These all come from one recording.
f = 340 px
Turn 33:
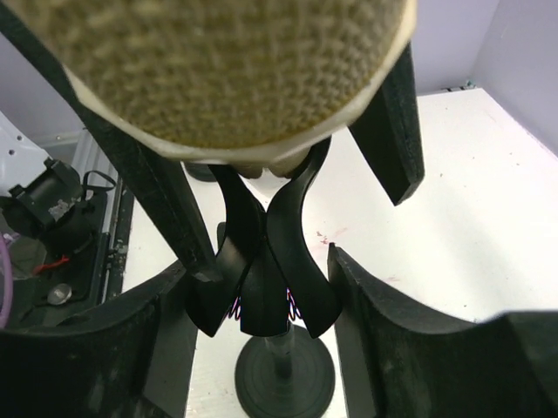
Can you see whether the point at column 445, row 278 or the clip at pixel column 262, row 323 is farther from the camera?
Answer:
The point at column 445, row 278.
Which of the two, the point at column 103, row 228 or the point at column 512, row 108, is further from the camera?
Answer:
The point at column 512, row 108.
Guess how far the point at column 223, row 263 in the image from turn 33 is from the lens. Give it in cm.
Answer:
12.3 cm.
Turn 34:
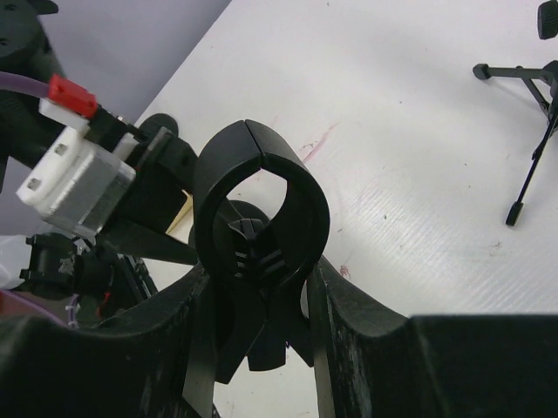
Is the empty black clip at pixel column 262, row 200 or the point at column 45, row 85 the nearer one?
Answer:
The point at column 45, row 85.
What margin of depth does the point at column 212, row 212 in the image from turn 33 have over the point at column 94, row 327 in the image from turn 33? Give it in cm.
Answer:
46.5 cm.
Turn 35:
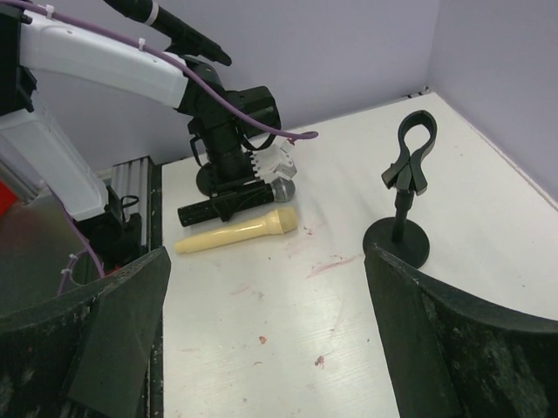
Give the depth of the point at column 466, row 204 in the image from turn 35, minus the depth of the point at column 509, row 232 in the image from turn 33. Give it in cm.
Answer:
14.4 cm.
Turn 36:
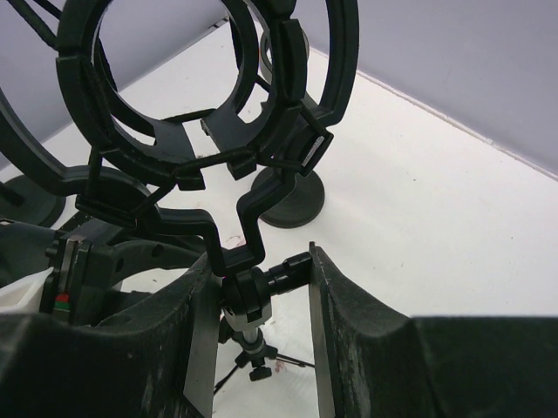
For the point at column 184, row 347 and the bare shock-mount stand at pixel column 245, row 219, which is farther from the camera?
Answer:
The bare shock-mount stand at pixel column 245, row 219.
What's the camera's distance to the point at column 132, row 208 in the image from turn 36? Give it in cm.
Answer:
9.6 cm.
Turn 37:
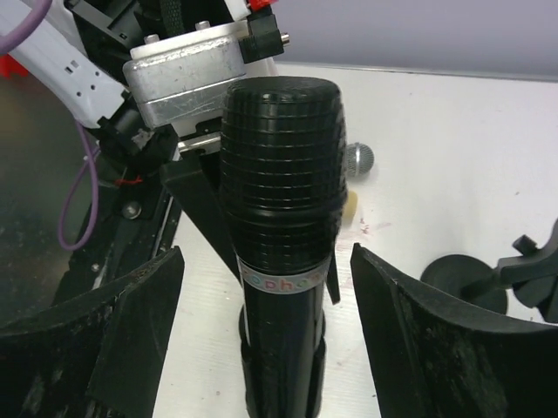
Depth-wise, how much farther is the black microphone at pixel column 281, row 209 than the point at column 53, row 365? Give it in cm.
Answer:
5.0 cm.
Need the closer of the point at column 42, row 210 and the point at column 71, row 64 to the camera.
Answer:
The point at column 71, row 64.
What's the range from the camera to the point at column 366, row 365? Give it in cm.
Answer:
43.3 cm.
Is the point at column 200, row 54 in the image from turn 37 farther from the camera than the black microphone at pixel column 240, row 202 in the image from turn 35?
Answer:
No.
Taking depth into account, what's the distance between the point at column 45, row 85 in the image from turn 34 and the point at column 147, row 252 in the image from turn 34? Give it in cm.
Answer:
11.6 cm.
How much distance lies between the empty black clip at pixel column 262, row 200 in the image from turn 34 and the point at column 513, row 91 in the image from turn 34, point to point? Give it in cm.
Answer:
31.7 cm.
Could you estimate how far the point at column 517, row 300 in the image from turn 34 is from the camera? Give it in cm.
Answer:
30.1 cm.
